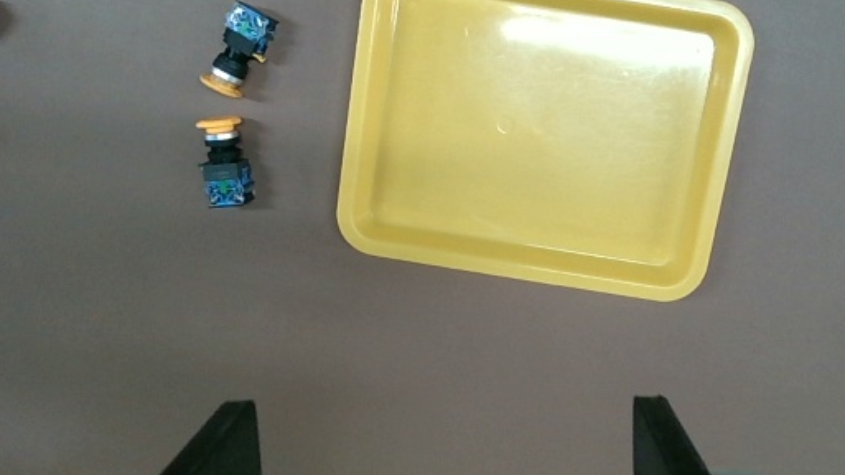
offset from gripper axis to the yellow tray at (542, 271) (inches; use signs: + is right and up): [+2.5, -2.8]
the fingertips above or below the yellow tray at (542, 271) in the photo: below
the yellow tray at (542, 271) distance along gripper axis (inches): 15.7
